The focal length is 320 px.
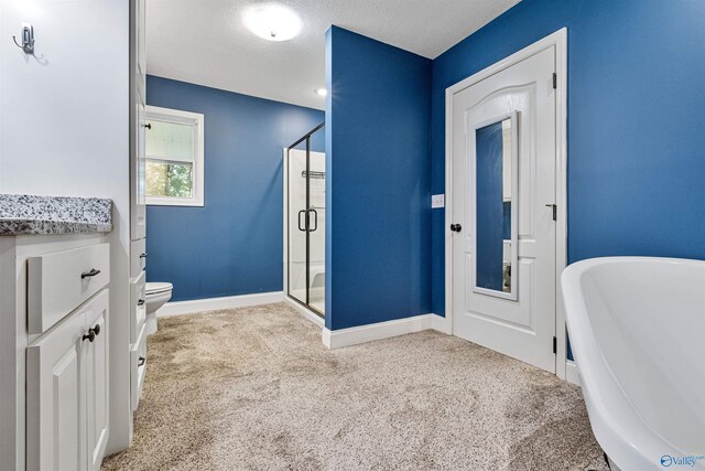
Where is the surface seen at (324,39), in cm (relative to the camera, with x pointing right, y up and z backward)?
(-23, 158, -255)

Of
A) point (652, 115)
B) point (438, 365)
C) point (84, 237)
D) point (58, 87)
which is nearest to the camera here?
point (84, 237)

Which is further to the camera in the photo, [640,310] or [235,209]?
[235,209]

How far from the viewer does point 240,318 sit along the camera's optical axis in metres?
3.07

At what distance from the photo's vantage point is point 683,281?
3.97 ft

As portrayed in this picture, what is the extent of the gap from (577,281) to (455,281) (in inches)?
58.2

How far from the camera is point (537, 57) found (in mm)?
2004

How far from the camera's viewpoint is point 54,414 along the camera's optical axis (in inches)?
26.4

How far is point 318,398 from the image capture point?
1.61 meters

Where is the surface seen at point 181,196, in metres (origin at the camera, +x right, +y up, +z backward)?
(-1.81, 0.41, -3.36)

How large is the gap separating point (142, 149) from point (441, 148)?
2180 millimetres

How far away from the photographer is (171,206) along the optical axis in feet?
10.6

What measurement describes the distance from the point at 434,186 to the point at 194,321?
252 cm

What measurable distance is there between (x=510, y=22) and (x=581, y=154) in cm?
109

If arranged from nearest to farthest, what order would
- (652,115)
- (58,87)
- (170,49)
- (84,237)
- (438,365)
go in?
(84,237), (58,87), (652,115), (438,365), (170,49)

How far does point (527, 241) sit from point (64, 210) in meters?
2.35

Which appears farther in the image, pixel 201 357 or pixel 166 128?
pixel 166 128

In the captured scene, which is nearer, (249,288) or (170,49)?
(170,49)

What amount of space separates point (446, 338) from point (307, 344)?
111 cm

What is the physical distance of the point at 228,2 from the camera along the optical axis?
215 cm

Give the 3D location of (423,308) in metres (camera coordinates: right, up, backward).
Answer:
(0.63, -0.64, -2.80)

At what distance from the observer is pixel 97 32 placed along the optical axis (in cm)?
116

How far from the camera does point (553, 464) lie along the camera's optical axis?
116cm
